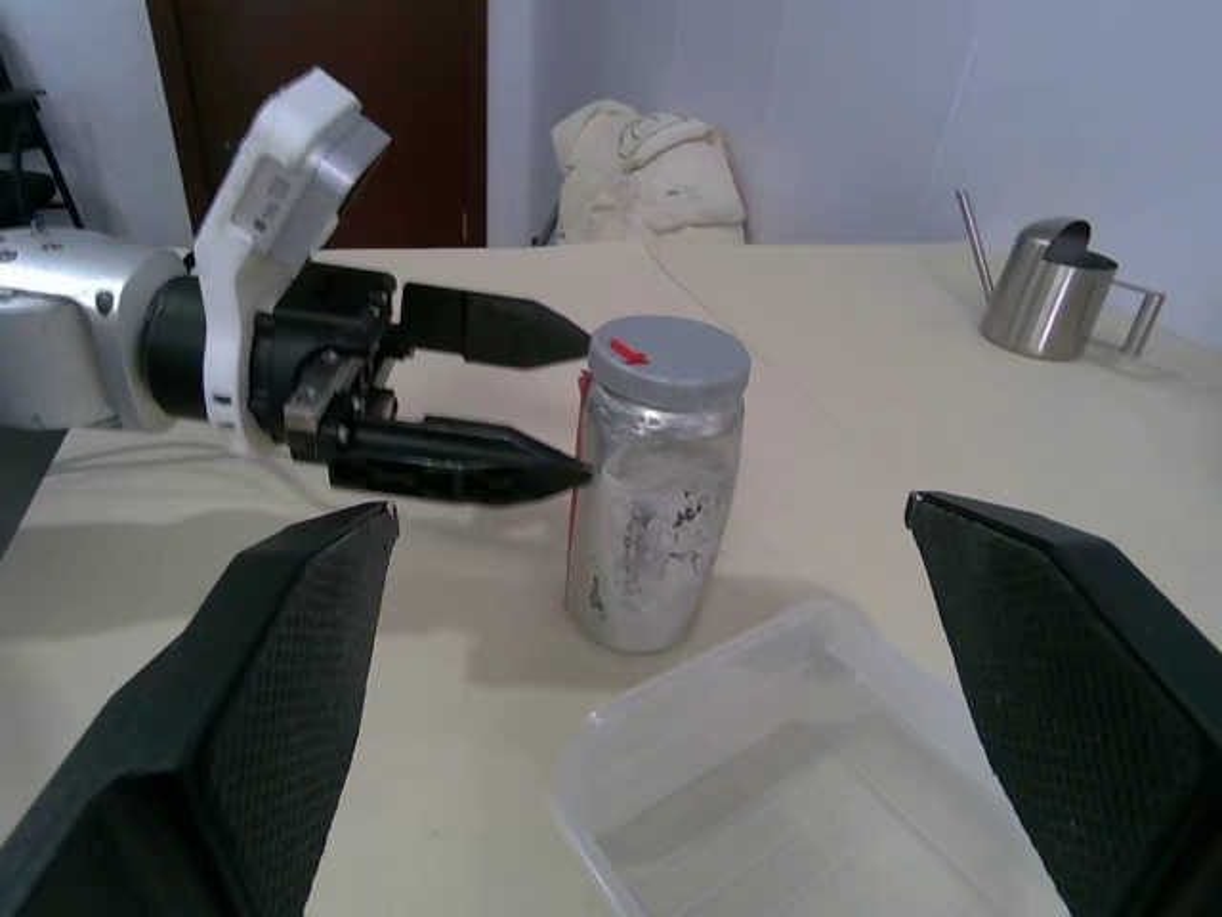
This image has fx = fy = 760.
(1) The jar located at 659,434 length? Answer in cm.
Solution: 12 centimeters
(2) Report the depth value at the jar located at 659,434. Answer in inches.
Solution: 9 inches
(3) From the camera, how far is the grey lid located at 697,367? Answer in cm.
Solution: 23 centimeters
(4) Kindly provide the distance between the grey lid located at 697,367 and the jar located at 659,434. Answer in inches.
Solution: 1 inch
